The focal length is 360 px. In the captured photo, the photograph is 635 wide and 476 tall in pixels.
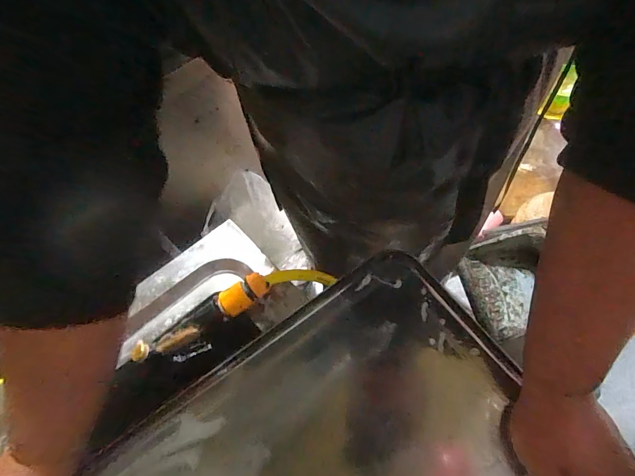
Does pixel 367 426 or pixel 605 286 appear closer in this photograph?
pixel 605 286

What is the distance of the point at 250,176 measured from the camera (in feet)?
3.44

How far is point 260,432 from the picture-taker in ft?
2.43

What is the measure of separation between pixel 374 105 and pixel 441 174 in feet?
0.31

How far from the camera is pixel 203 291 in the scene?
19.63 inches

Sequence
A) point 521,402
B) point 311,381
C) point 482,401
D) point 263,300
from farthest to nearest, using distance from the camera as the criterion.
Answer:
point 311,381 > point 482,401 > point 263,300 > point 521,402

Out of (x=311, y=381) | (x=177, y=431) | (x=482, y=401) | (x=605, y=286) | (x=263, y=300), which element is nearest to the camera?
(x=605, y=286)

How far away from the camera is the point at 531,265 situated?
96.6cm

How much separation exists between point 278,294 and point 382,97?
10.82 inches

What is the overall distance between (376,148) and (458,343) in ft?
0.69

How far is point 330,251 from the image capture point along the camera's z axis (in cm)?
76.8

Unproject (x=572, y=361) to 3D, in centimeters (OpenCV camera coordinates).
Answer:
(21.0, 10.2, 28.1)

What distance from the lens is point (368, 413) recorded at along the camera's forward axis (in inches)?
30.26

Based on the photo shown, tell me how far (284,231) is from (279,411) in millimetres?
465

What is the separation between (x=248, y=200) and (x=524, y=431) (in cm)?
86.8

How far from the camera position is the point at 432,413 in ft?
2.39

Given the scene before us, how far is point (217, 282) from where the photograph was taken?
0.50 metres

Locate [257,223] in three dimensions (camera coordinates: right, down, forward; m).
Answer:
(-0.161, -0.042, 1.026)

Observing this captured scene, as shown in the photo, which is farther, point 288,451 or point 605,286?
point 288,451

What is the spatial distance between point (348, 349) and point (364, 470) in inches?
9.12

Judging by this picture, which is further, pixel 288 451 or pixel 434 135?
pixel 288 451

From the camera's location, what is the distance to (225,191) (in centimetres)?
107.6

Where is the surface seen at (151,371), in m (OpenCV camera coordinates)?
(-0.288, 0.233, 0.670)
